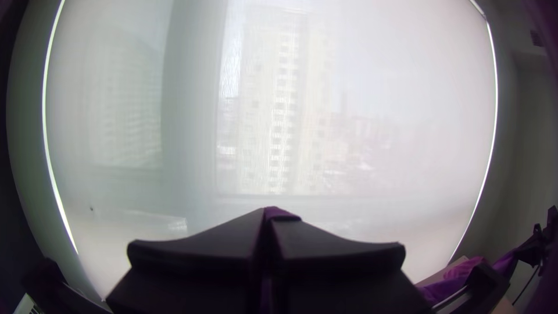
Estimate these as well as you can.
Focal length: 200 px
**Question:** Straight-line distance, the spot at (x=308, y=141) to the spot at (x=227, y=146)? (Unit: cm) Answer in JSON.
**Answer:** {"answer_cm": 19.0}

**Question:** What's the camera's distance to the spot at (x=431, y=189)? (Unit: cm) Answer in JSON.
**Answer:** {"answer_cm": 60.3}

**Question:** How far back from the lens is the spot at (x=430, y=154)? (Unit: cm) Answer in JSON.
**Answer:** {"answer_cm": 55.4}

